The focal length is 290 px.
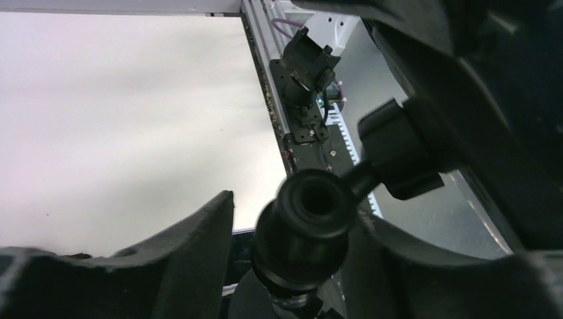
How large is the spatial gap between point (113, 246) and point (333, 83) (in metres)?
0.491

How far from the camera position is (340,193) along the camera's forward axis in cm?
7.1

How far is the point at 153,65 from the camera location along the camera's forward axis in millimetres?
525

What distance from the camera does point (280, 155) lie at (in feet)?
1.664

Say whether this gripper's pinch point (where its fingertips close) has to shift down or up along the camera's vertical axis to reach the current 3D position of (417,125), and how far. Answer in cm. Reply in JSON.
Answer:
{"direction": "up", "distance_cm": 2.7}

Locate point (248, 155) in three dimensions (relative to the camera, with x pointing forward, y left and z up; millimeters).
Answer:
(492, 64, 8)

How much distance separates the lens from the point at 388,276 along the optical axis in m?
0.068

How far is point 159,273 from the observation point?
2.42 inches

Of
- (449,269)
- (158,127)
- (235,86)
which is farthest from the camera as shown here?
(235,86)

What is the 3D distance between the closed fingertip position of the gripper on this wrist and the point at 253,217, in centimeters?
30.8

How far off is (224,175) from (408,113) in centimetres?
41.8

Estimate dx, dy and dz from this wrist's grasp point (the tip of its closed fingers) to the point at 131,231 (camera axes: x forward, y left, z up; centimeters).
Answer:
(24.6, 21.2, -8.0)

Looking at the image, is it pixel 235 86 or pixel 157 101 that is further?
pixel 235 86

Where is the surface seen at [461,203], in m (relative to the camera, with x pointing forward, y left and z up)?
(0.557, -0.343, -0.083)

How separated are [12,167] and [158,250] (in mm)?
469

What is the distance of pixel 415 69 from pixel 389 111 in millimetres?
11

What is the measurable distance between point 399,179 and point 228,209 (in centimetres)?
8.3

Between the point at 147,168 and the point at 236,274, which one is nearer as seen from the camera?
the point at 236,274

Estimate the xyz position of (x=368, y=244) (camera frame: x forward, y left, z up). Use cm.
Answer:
(8.5, -2.4, -2.5)

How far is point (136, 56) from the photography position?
20.71 inches

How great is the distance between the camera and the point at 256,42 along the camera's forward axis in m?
0.615

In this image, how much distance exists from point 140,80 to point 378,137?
0.534 metres

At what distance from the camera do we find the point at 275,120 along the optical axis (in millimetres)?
543

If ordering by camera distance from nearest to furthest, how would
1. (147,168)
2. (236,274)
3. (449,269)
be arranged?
(449,269) → (236,274) → (147,168)

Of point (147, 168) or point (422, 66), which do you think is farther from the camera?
point (147, 168)

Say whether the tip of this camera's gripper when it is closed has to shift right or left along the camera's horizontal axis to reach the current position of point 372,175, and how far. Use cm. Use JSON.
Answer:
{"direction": "right", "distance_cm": 2.4}

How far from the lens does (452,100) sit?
0.061 m
